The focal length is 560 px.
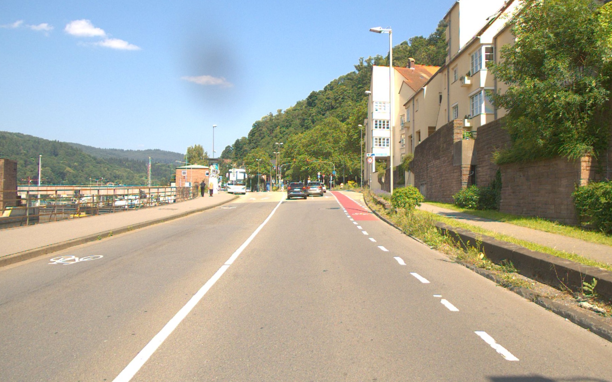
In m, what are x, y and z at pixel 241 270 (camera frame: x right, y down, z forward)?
(-1.13, 1.34, 9.82)

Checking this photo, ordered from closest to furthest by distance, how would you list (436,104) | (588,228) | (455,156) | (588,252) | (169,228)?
(588,252) → (588,228) → (169,228) → (455,156) → (436,104)

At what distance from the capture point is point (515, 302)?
24.8ft

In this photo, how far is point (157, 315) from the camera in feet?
21.4

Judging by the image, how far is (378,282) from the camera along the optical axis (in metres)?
8.88

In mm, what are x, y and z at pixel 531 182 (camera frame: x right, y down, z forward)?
(7788, -268, 19027)

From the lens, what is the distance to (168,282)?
8694 millimetres

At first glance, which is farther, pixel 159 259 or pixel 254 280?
pixel 159 259

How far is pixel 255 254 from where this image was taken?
12.1 metres

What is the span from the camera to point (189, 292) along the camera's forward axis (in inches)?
313

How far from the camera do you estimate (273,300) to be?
7.51 m

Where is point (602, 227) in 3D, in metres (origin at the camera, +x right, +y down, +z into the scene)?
(7.04, 0.82, 13.09)

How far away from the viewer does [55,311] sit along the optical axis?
6.91 meters

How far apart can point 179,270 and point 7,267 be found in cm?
371

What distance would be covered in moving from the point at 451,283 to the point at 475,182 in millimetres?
19853

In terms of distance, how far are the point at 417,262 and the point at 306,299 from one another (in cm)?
436

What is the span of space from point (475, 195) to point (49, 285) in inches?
732

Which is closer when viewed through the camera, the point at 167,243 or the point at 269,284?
the point at 269,284

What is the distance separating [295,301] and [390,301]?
1258 mm

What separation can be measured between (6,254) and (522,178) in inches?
642

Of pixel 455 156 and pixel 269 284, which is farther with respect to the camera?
pixel 455 156

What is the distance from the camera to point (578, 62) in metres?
16.6

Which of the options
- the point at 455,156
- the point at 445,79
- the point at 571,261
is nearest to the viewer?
the point at 571,261
